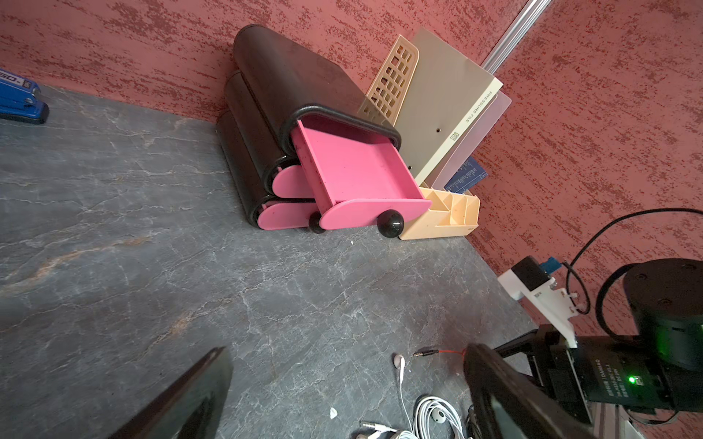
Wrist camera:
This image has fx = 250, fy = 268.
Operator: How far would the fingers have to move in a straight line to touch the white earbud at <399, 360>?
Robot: Something like 26.9 cm.
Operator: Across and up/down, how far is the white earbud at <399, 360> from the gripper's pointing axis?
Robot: The gripper should go 6.6 cm to the right and 21.5 cm down.
